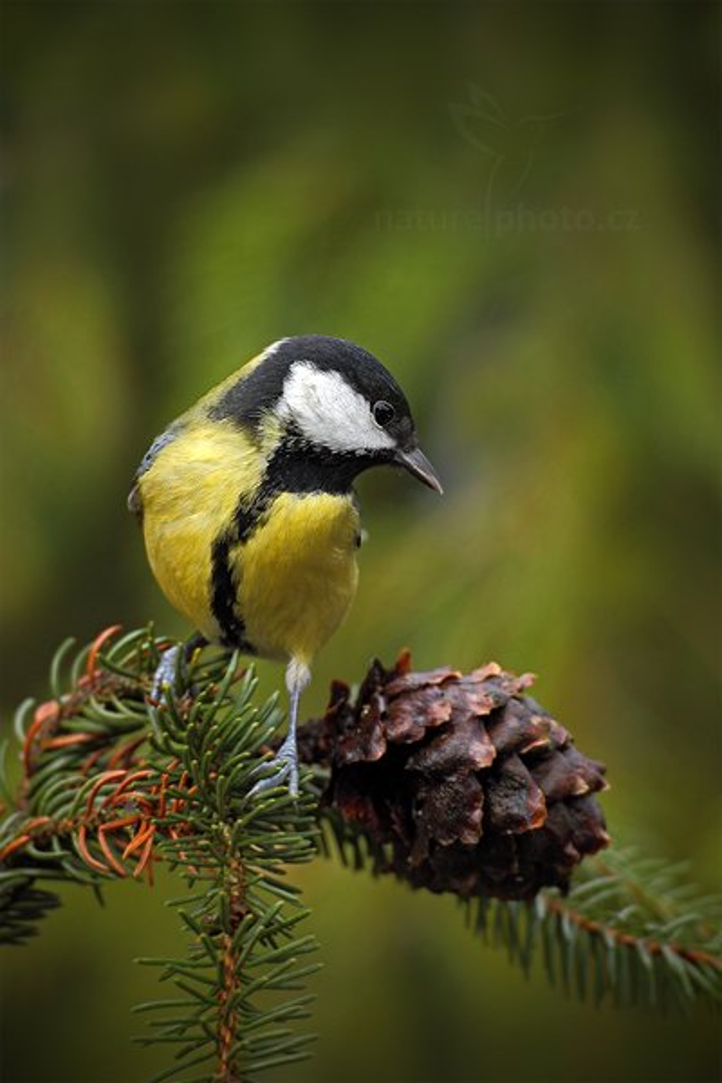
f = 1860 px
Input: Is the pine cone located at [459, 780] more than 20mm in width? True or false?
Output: true
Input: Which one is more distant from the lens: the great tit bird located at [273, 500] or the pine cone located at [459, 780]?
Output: the great tit bird
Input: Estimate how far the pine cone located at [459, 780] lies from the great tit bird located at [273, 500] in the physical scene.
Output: 8.8cm
